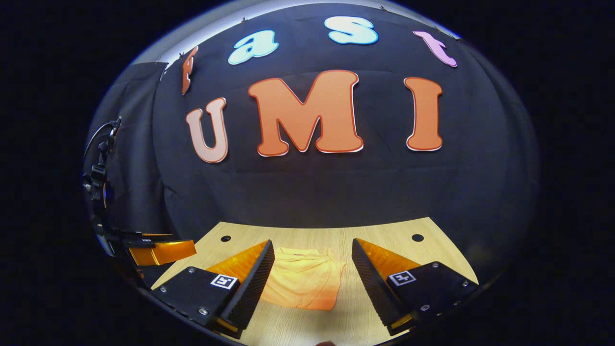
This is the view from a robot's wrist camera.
Question: Is the spot at (391, 95) more than 200 millimeters from where the picture was taken? Reply YES or NO.
Answer: YES

Question: From the camera's point of view, is the spot at (394, 74) or the spot at (425, 238) farther away? Answer in a sentence.
Answer: The spot at (425, 238) lies farther out.

Question: Give the depth of the spot at (265, 121) relative to the camera. Tell me briefly.
Answer: Approximately 488 millimeters.

Question: How much larger is the depth of the spot at (238, 201) than that of the spot at (250, 94)? Tell me briefly.
Answer: Around 195 millimeters, I think.

Question: In this photo, does the spot at (207, 159) lie less than 900 millimeters from the point the shot was taken from? Reply YES or NO.
Answer: YES

